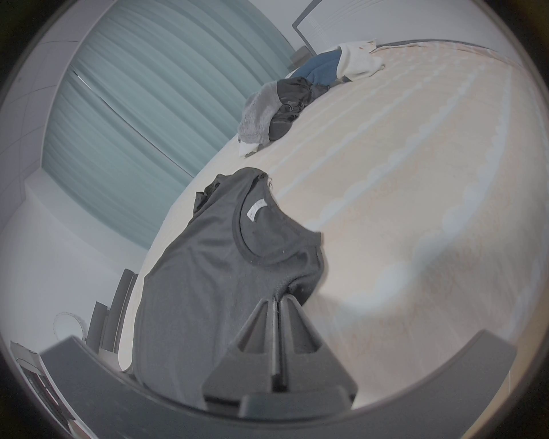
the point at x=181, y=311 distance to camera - 18.4 centimetres
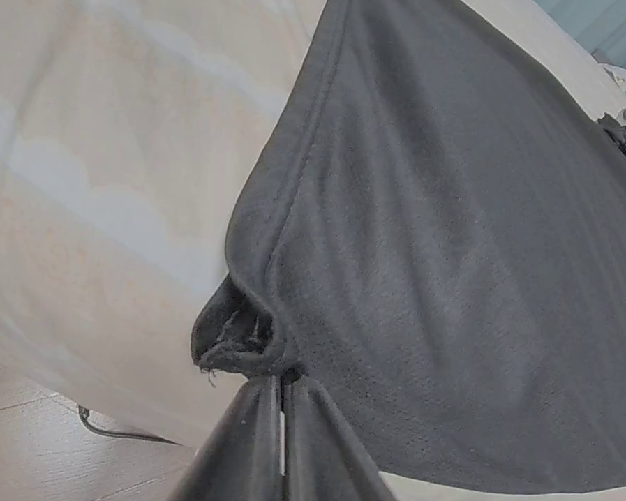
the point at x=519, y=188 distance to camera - 21.2 centimetres
